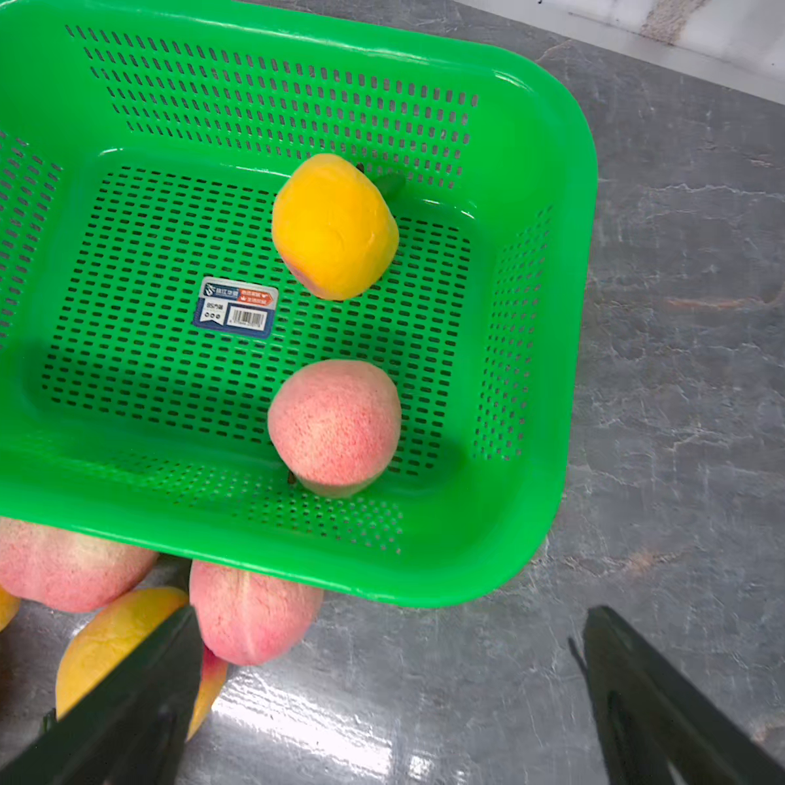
The off-center distance of the pink peach located at x=334, y=425 from the gripper centerline is 1 inch left.
Moving straight along its axis, the tool tip reaches the level of the pink peach located at x=334, y=425 after 5 inches.
